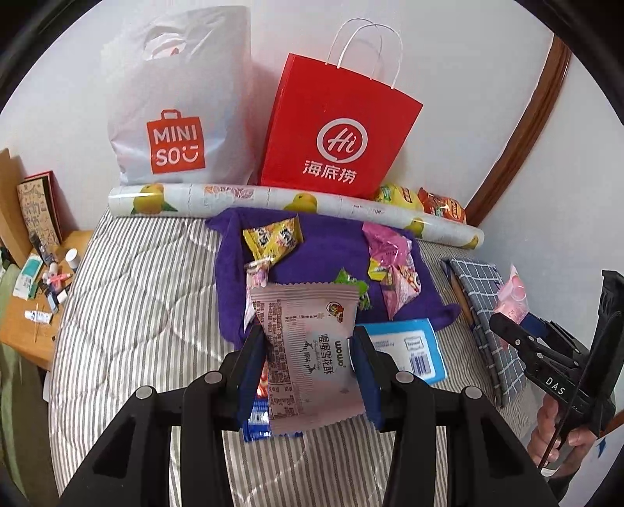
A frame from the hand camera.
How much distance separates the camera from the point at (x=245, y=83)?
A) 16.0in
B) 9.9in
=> B) 9.9in
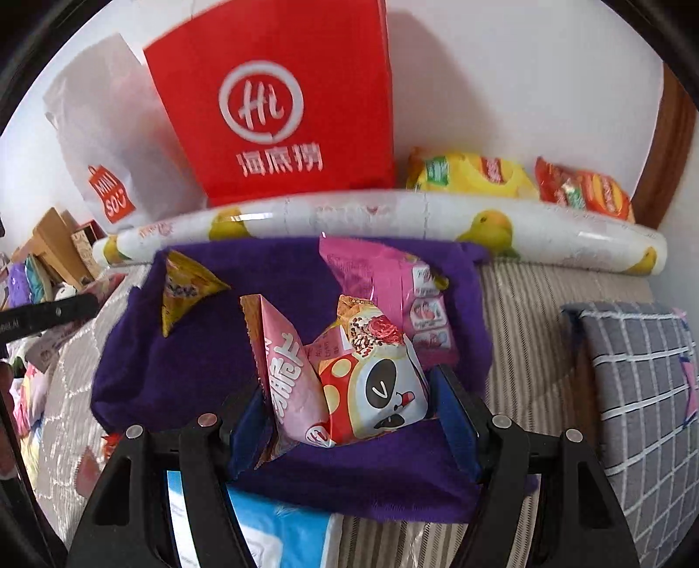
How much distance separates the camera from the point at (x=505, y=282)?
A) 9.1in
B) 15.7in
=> A) 9.1in
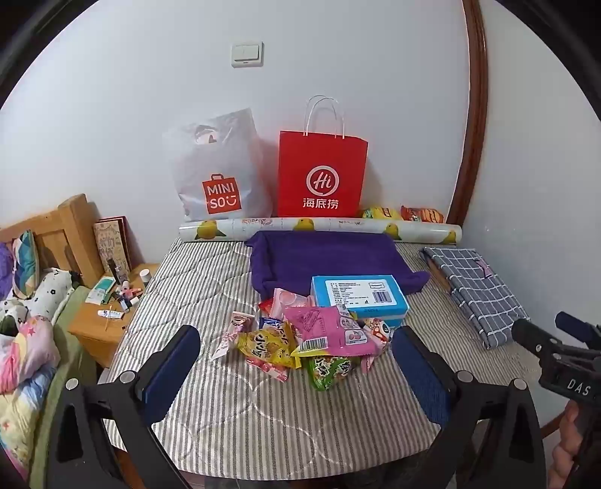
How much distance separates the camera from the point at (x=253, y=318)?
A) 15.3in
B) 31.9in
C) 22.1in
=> A) 15.3in
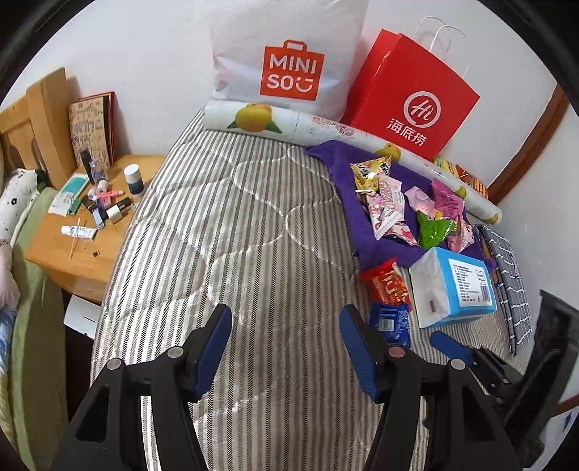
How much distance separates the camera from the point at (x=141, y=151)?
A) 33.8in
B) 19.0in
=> B) 19.0in
